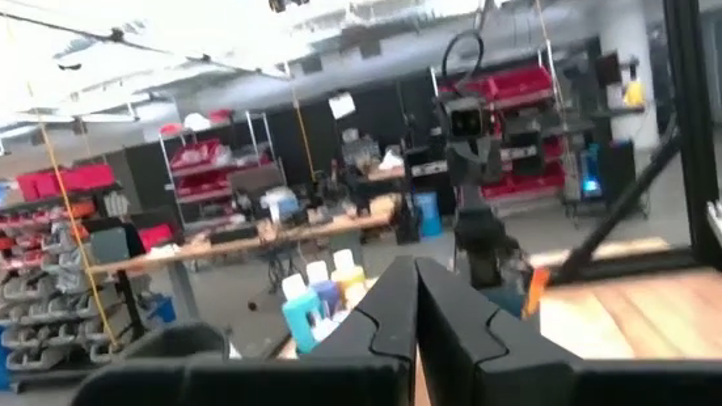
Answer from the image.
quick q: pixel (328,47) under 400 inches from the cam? yes
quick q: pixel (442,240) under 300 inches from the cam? yes
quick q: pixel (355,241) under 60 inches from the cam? no
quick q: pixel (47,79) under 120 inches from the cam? no
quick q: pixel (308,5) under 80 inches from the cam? no
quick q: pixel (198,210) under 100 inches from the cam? no
